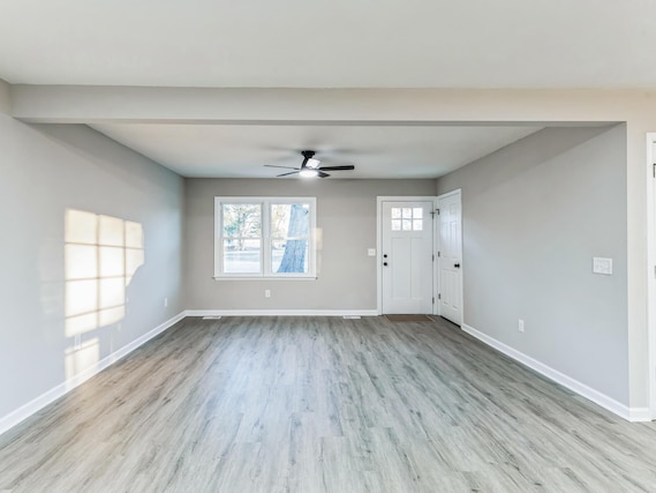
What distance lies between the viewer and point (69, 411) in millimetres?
2679

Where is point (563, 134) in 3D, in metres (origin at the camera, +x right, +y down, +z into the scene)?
(2.17, -1.04, 3.31)

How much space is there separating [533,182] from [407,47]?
7.91 feet

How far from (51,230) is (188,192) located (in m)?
3.32

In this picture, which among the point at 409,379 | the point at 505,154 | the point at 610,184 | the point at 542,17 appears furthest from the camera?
the point at 505,154

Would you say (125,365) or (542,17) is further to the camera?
(125,365)

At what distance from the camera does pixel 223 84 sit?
2570 millimetres

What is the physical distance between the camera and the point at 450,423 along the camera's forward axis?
2.60 metres

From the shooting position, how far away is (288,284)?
6266 mm

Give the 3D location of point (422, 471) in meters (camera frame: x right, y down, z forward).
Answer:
(0.55, 1.31, 2.05)

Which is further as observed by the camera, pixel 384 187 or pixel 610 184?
pixel 384 187

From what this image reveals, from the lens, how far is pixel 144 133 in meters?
3.54

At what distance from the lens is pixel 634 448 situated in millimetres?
2328

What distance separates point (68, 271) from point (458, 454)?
3.46m

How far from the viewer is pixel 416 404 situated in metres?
2.89

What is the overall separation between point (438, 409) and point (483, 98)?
8.03 feet

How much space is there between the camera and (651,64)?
7.70ft

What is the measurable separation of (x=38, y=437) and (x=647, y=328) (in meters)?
4.45

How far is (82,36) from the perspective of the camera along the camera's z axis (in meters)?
1.94

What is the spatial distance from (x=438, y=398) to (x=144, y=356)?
10.7 feet

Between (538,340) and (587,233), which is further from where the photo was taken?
(538,340)

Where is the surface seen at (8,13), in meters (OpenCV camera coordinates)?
(-1.63, -1.19, 1.72)

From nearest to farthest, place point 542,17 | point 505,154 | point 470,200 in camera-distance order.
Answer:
1. point 542,17
2. point 505,154
3. point 470,200
